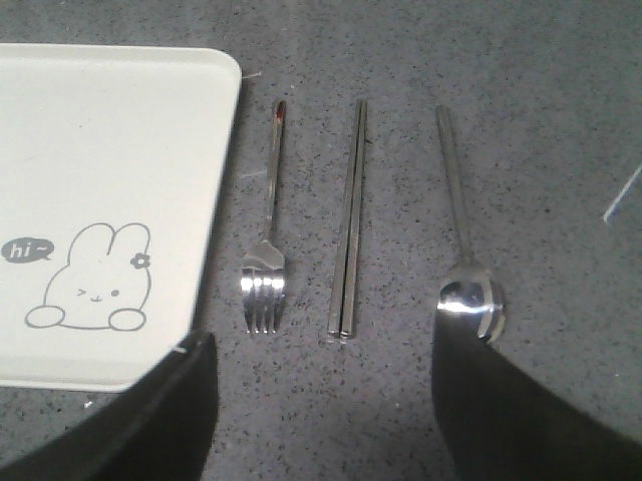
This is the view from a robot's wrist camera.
forward gap from the fingertips along the approach axis to the spoon	6 in.
L/R offset from the fingertips to the spoon	Right by 3 in.
the fork lateral side vs the fingertips	Left.
delta to the shiny metal handle at [446, 135] (gripper frame)	Right by 3 in, up by 0 in, forward by 10 in.
fingertip plane to the fork	7 in.
